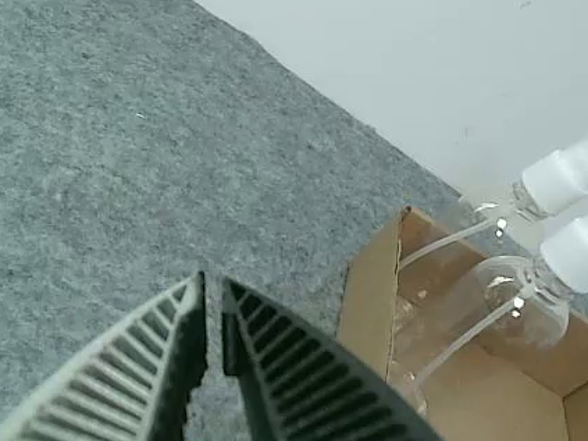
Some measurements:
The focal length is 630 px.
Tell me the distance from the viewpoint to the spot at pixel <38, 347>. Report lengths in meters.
0.21
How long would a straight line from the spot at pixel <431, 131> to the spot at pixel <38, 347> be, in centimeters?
33
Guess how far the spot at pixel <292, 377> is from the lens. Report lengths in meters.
0.10
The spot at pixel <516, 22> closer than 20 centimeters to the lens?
nope
